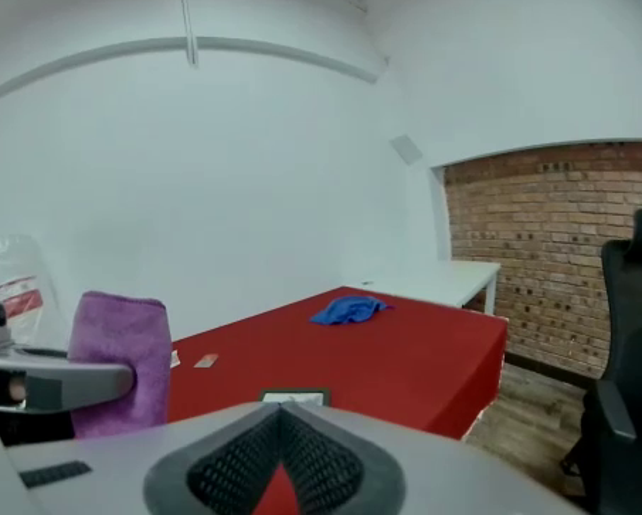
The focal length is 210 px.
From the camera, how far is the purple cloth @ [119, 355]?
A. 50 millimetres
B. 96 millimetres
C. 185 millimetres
B. 96 millimetres
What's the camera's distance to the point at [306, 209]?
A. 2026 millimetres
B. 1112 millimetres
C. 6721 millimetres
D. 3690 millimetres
B. 1112 millimetres
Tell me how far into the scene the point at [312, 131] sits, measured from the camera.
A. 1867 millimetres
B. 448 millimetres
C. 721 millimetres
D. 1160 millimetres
D. 1160 millimetres
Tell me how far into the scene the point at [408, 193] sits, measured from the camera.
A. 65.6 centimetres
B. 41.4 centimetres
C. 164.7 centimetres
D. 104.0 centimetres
C. 164.7 centimetres
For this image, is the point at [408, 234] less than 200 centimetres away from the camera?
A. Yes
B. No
A. Yes
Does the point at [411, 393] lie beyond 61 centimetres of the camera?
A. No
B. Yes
A. No
